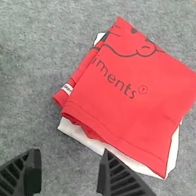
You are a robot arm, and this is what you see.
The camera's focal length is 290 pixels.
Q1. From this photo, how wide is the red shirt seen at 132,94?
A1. 0.169 meters.

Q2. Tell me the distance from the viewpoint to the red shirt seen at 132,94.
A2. 0.370 meters.

